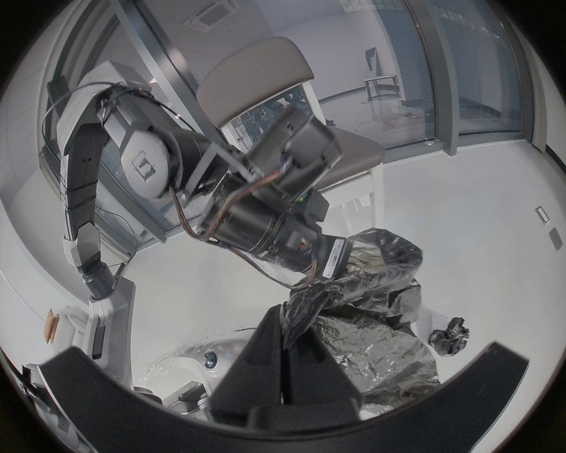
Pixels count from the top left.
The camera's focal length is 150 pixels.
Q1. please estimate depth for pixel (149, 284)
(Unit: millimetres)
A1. Approx. 1167 mm

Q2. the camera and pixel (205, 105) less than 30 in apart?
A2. Yes

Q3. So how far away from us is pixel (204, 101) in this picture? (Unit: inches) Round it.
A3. Approx. 16 in

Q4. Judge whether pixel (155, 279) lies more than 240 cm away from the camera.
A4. No

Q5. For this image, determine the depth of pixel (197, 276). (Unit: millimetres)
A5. Approx. 931 mm

